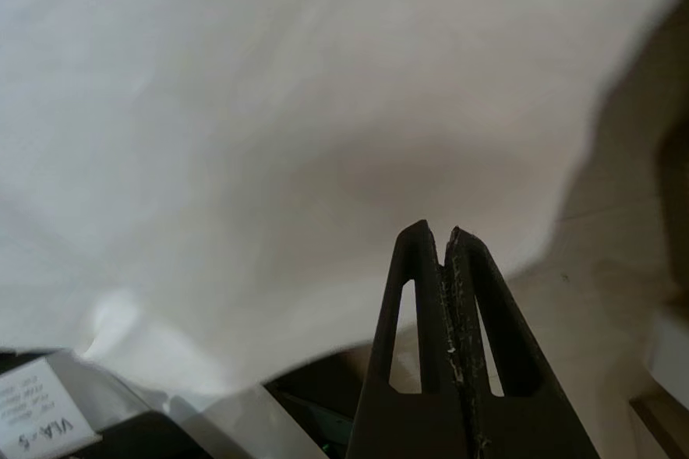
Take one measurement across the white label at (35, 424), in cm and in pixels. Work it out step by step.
Real size: about 10.3 cm
Opposite edges: (1, 376), (57, 456)
Apparent size = sqrt((57 - 1)^2 + (456 - 376)^2) = 98 px
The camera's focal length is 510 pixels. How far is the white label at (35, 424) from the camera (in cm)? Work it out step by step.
Depth = focal length * real size / apparent size = 510 * 10.3 / 98 = 53.6 cm
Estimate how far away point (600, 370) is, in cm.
81.5
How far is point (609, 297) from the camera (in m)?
0.77
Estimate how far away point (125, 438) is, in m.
0.52
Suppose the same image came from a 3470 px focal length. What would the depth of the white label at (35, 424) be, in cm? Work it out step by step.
Depth = focal length * real size / apparent size = 3470 * 10.3 / 98 = 364.7 cm
